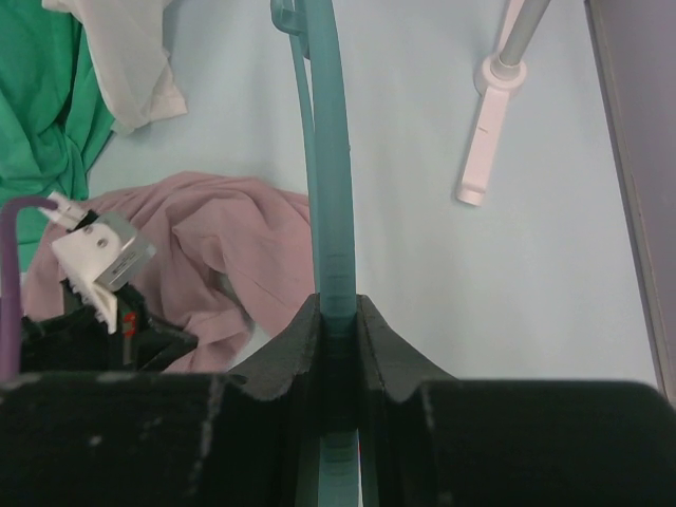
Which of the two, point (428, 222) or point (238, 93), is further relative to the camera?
point (238, 93)

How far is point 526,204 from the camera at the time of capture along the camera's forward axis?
0.483 meters

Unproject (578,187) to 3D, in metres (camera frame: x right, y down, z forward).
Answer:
(0.281, -0.082, 0.490)

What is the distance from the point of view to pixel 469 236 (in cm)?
47.2

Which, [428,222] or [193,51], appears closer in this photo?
[428,222]

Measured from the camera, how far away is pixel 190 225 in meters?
0.418

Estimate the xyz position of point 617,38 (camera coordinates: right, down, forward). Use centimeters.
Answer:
(37.2, -29.5, 55.3)

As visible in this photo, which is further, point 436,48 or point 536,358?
point 436,48

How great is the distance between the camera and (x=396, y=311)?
0.448 meters

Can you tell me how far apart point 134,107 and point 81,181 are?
0.121 metres

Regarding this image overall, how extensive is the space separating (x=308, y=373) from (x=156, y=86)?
1.727 feet

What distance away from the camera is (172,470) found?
0.100ft

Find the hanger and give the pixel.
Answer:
(332, 158)

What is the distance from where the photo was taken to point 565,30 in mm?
555

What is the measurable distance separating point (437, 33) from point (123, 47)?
390mm

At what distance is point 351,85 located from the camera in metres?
0.530

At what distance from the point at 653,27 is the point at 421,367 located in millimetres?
634

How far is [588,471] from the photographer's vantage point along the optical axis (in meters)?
0.030
